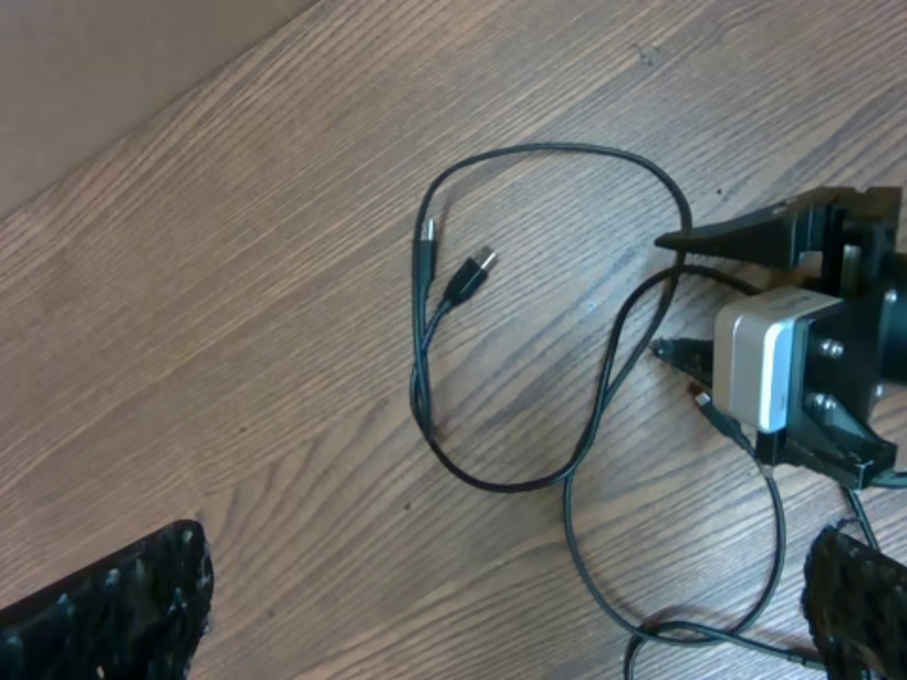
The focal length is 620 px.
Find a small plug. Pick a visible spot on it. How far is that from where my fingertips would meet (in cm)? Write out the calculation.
Where the fingertips would meet: pixel (509, 558), depth: about 9.5 cm
Small plug: pixel (469, 276), depth: about 37.6 cm
Ahead = object depth - fingertip depth = 37.6 - 9.5 = 28.1 cm
Right of the fingertips: about -2.7 cm
Down from the fingertips: about -7.3 cm
Total distance = sqrt(ahead^2 + right^2 + down^2) = sqrt(28.1^2 + (-2.7)^2 + (-7.3)^2) = 29.2 cm
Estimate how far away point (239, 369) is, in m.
0.402
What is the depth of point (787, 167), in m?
0.359
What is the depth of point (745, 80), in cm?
36.6
